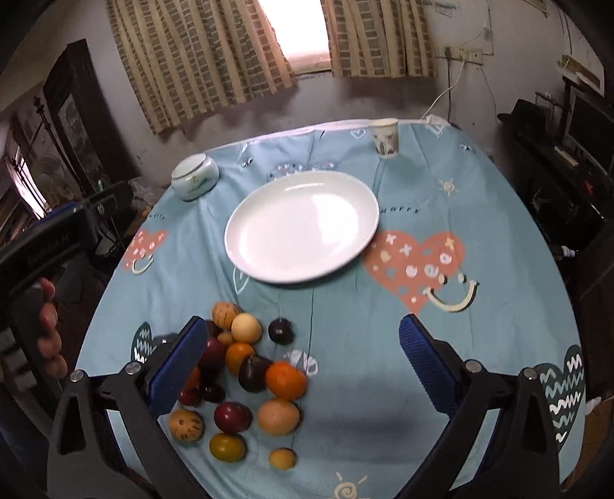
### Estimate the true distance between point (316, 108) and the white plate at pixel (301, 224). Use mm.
913 millimetres

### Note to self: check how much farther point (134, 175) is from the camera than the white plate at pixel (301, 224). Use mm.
935 millimetres

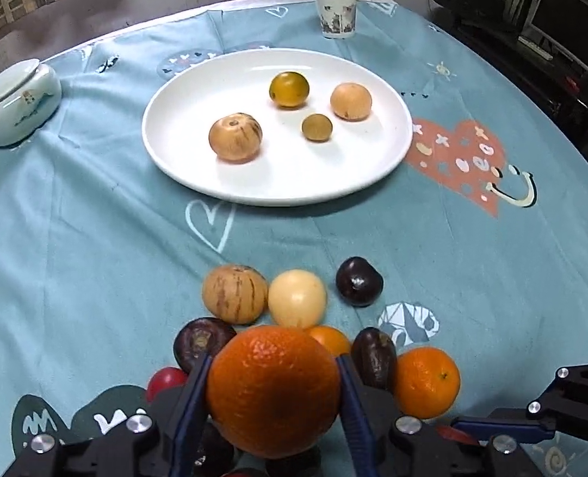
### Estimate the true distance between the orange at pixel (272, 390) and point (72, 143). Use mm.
366 millimetres

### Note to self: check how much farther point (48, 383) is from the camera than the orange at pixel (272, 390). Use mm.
82 millimetres

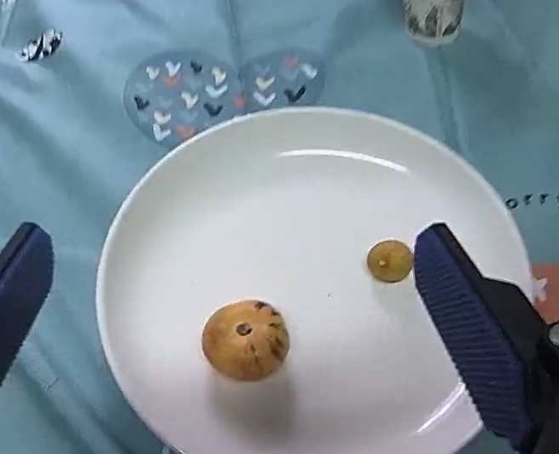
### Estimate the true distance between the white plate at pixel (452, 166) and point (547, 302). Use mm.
116 millimetres

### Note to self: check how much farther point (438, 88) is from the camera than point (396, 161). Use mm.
57 millimetres

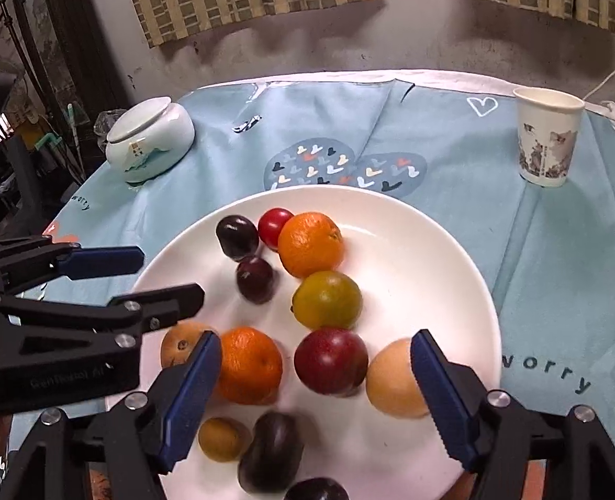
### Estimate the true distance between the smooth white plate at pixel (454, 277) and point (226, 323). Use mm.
157 millimetres

